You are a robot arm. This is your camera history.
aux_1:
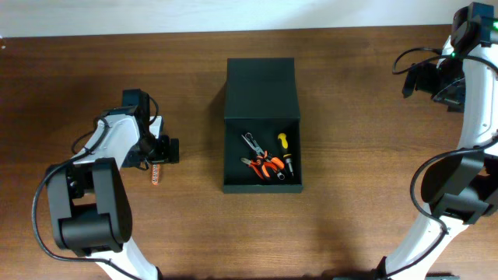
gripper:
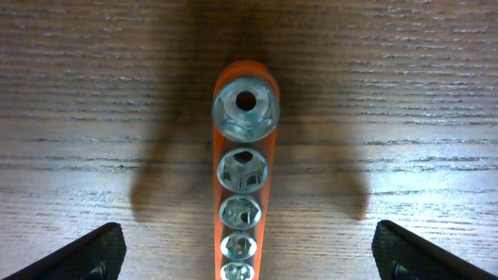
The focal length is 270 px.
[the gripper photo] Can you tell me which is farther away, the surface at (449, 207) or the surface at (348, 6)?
surface at (449, 207)
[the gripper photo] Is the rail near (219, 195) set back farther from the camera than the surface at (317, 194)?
Nope.
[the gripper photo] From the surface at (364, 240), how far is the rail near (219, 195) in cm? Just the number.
6.9
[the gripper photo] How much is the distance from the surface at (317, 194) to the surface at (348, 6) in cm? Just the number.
6.2
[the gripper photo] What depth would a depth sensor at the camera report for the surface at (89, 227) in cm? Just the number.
10.6
